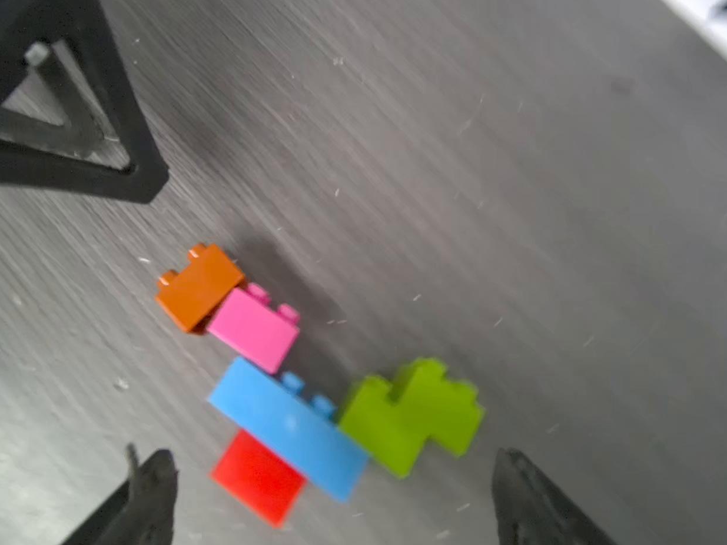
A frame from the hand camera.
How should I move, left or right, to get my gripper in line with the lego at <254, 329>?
left
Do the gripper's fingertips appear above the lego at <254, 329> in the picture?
Nope
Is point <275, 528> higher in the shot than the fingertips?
Nope
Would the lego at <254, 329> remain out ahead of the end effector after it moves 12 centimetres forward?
Nope
